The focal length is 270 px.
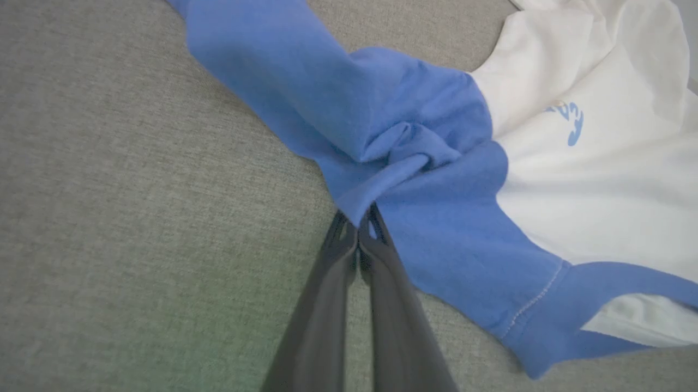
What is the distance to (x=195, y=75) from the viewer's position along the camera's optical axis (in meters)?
0.12

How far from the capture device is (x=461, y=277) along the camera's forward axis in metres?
0.12

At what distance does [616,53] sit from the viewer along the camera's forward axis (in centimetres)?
21.5

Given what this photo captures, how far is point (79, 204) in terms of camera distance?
0.309ft

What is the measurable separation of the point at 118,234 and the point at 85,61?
8.2cm

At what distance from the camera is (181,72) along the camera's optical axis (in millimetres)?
121

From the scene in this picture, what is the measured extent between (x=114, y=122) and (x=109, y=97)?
0.51 inches

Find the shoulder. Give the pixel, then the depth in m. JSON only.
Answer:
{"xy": [406, 144], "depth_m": 0.126}

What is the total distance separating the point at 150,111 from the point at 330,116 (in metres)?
0.08

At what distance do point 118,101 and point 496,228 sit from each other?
0.18 m

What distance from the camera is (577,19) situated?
0.698ft

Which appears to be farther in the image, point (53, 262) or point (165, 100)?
point (165, 100)

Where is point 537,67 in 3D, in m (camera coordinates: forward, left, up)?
(0.183, -0.134, 0.083)

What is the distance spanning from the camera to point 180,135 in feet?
0.36

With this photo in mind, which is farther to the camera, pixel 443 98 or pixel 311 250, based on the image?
pixel 443 98

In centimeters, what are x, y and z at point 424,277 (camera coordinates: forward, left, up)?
(11.9, -3.5, -4.1)

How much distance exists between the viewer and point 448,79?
14.2 cm

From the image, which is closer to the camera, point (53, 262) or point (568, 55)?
point (53, 262)
